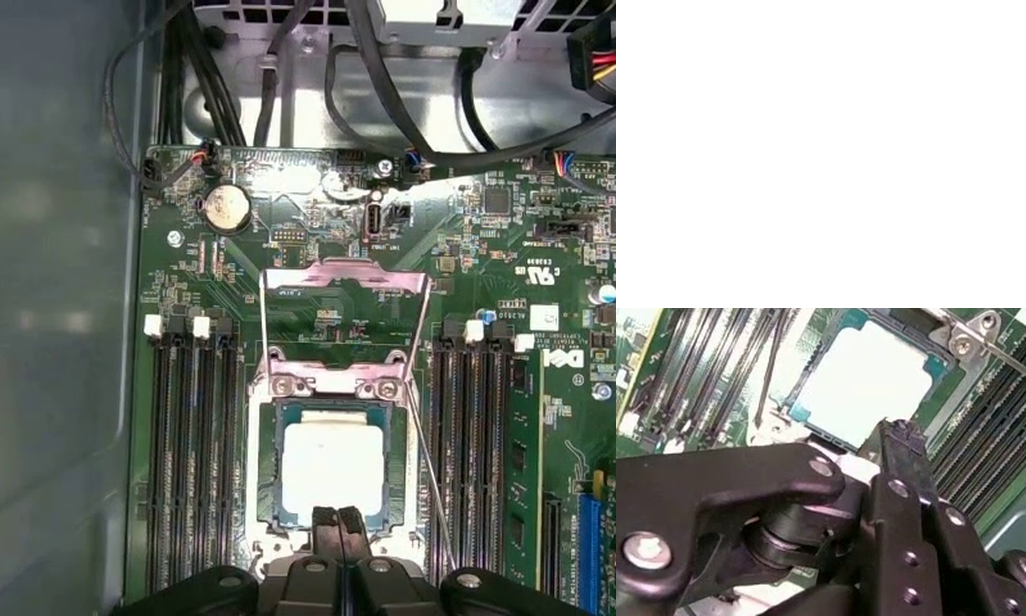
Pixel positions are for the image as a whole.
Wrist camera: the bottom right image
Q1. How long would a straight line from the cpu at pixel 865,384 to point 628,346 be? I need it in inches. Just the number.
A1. 3.8

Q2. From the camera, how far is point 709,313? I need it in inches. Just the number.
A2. 8.1

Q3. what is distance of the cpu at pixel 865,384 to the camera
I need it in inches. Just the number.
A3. 8.2

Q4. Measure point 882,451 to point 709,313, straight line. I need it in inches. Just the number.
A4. 3.9

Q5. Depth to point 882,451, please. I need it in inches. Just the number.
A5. 5.8

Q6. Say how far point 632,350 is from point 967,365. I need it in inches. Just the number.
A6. 5.4

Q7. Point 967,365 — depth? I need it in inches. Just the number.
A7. 8.3

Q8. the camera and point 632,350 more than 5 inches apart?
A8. yep

